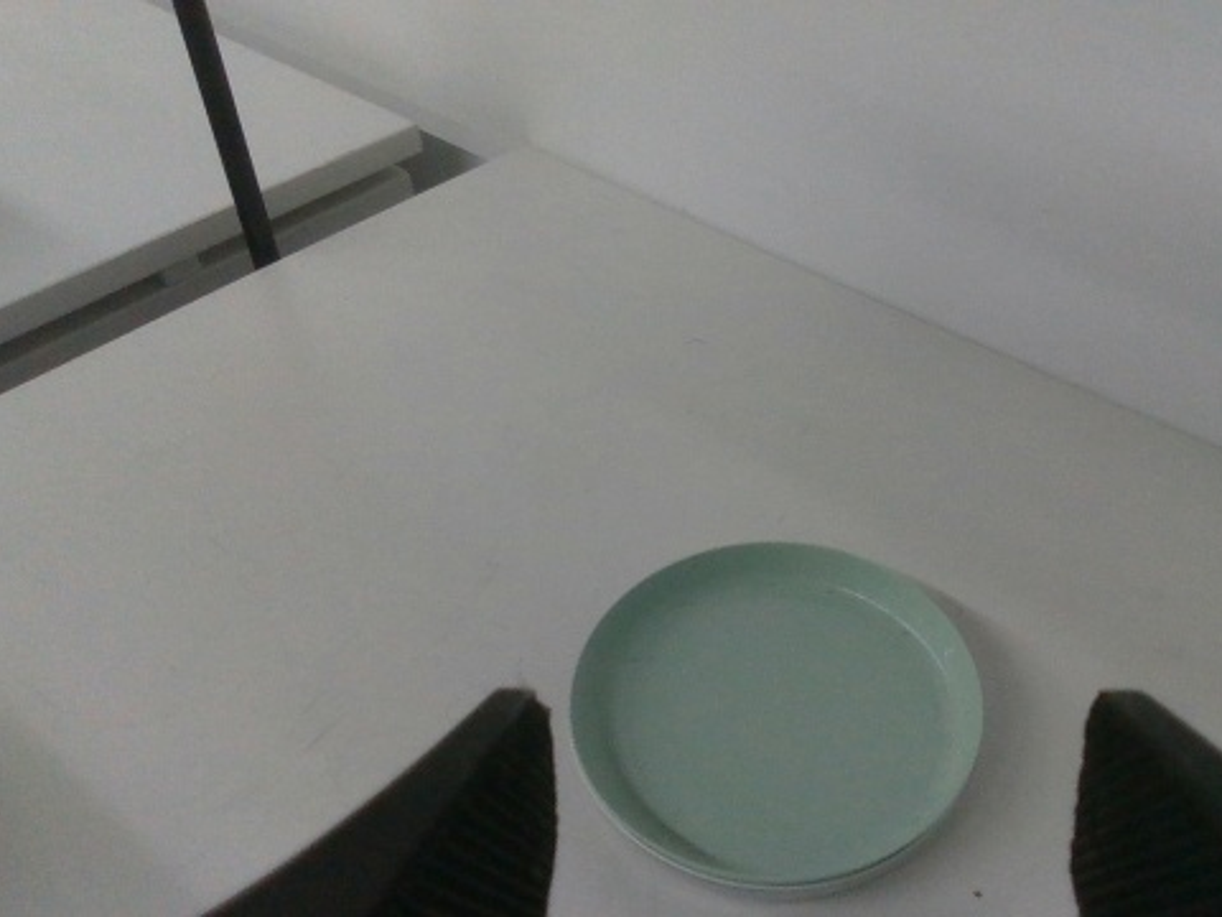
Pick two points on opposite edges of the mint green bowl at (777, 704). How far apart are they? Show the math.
Real size ~ 18.6 cm
Opposite edges: (583, 651), (967, 779)
Size in pixels = sqrt((967 - 583)**2 + (779 - 651)**2) = 405 px
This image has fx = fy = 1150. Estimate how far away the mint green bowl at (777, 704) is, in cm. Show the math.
Distance = focal length * real size / size in pixels = 1150 * 18.6 / 405 = 52.8 cm
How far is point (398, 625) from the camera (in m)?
0.577
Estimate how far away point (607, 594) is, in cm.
59.1
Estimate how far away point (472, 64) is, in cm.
94.3
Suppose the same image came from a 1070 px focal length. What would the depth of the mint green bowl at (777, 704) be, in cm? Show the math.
Distance = focal length * real size / size in pixels = 1070 * 18.6 / 405 = 49.1 cm
